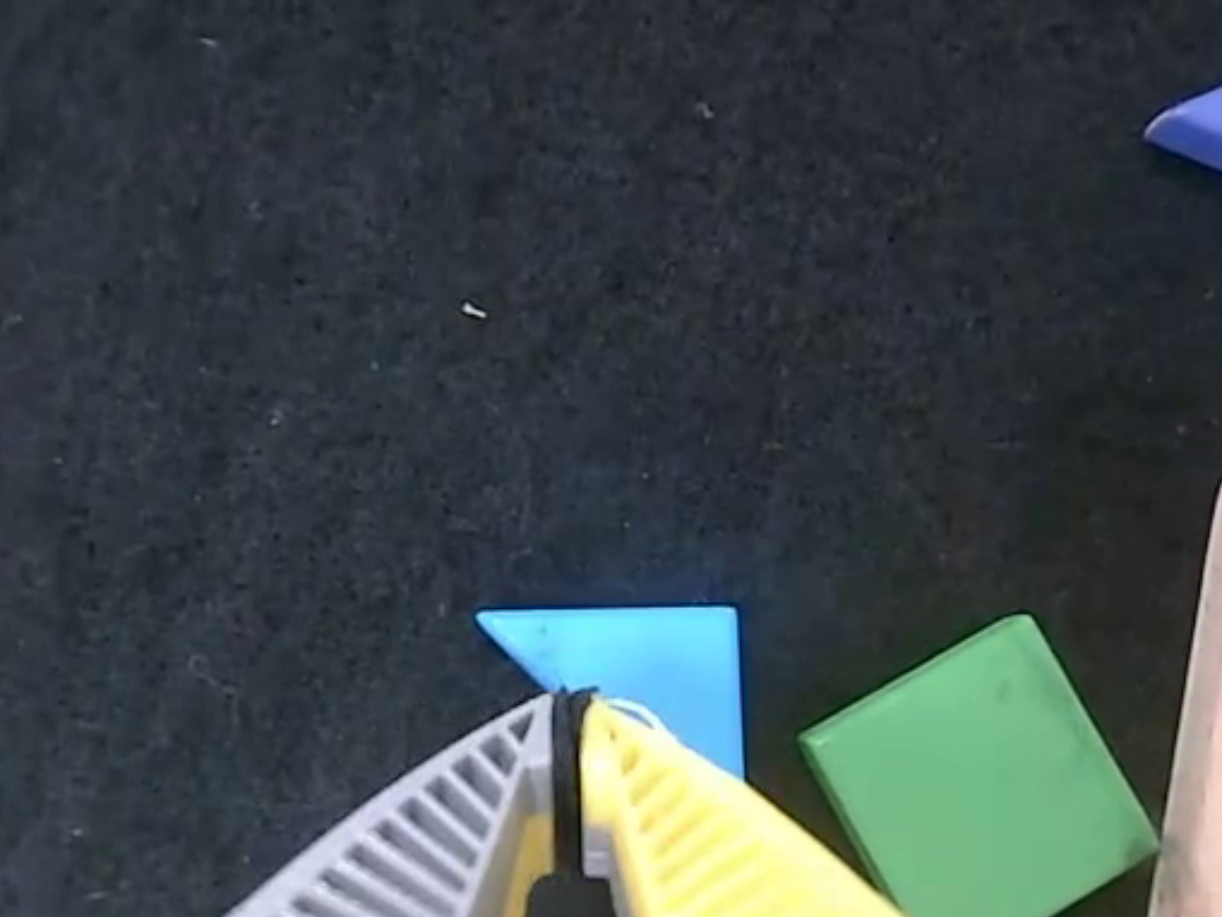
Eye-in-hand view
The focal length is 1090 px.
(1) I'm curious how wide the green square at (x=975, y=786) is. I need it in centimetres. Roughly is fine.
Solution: It measures about 4 centimetres.
